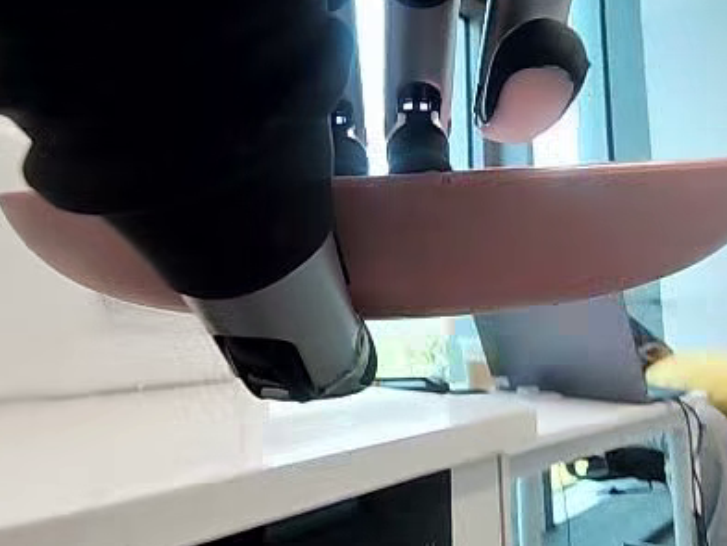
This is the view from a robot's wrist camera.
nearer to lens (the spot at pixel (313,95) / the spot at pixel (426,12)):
the spot at pixel (313,95)
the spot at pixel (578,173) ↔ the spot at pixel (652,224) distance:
3 centimetres
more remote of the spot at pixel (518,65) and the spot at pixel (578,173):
the spot at pixel (518,65)
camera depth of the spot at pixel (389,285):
9 centimetres
